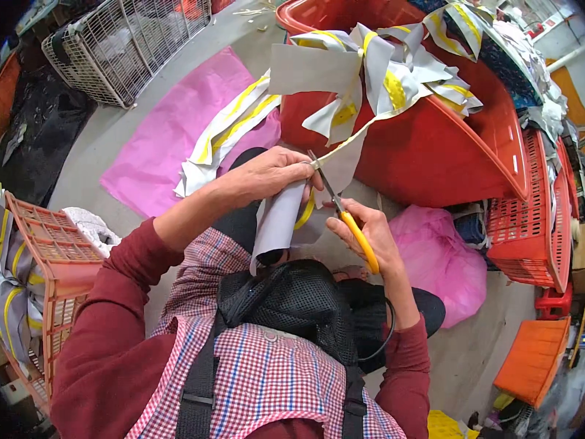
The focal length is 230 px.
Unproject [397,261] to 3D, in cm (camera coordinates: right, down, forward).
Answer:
(15.0, 6.0, 29.3)

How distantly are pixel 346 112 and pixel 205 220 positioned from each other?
43.3cm

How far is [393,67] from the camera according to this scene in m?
0.30

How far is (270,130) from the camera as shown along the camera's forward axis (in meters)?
0.77

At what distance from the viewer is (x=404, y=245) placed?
0.82m

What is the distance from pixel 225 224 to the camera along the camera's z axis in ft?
1.34

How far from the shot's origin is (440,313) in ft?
1.42

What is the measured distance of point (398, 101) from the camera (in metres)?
0.32

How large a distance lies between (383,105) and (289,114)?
452mm

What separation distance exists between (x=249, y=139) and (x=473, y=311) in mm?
1241

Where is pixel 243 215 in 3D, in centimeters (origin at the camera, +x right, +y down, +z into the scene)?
(-8.8, -0.8, 40.2)

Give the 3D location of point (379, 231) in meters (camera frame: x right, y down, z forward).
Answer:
(0.121, 0.017, 0.296)

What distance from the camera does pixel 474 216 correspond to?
26.72 inches

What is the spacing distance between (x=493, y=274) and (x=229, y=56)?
1.98 m

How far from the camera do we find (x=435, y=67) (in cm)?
53.8

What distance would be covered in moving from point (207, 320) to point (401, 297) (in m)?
0.27

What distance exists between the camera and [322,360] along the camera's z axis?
0.757 feet

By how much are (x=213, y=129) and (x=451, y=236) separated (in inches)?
41.38
